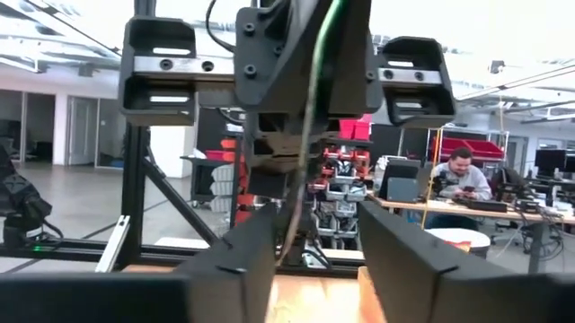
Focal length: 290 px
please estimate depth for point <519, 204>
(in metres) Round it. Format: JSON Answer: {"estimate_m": 2.24}
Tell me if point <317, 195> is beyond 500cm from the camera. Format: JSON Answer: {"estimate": false}
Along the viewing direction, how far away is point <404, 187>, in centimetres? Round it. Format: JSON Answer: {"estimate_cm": 219}
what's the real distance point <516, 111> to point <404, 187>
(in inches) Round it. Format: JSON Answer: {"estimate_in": 145}
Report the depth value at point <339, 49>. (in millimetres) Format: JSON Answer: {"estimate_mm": 114}
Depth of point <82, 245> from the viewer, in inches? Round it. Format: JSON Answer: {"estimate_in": 26}
